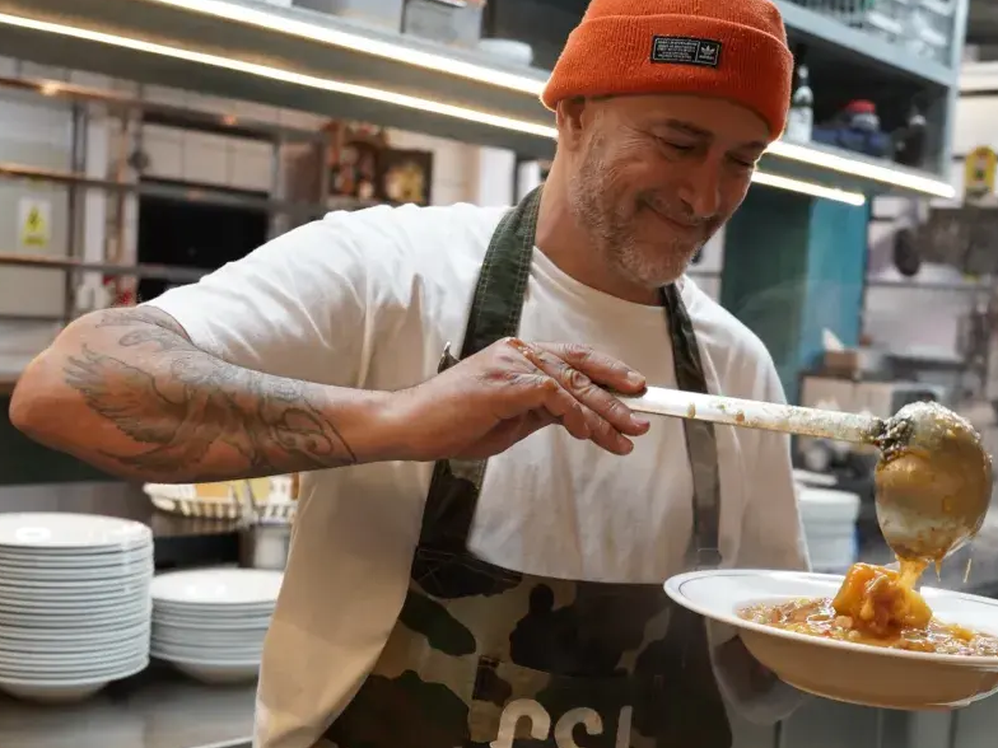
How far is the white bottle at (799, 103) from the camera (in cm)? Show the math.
Endpoints: (806, 65), (794, 142)
Physical size ≈ 20.8 cm
Size in the image = sqrt((806 - 794)^2 + (142 - 65)^2) = 78 px
Focal length ≈ 1230 px
Depth = focal length * physical size / size in the image = 1230 * 20.8 / 78 = 328.0 cm
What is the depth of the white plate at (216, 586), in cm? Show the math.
Endpoints: (150, 586), (281, 586)
Physical size ≈ 22.4 cm
Size in the image = 281 - 150 = 131 px
Depth = focal length * physical size / size in the image = 1230 * 22.4 / 131 = 210.3 cm
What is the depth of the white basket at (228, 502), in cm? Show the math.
Endpoints: (149, 499), (296, 499)
Physical size ≈ 31.9 cm
Size in the image = 296 - 149 = 147 px
Depth = focal length * physical size / size in the image = 1230 * 31.9 / 147 = 266.9 cm
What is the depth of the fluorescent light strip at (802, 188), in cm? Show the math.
Endpoints: (752, 176), (865, 201)
Physical size ≈ 34.8 cm
Size in the image = sqrt((865 - 752)^2 + (201 - 176)^2) = 116 px
Depth = focal length * physical size / size in the image = 1230 * 34.8 / 116 = 369.0 cm
